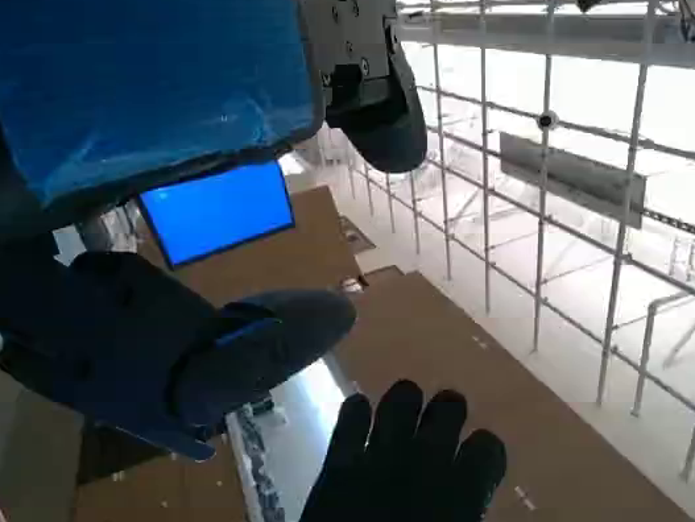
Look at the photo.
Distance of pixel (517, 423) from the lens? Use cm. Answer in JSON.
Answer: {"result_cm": 275}
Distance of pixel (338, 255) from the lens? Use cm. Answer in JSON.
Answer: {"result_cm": 429}
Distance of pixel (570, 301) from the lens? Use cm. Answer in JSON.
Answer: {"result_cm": 341}
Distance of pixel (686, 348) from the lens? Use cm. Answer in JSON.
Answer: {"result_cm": 274}
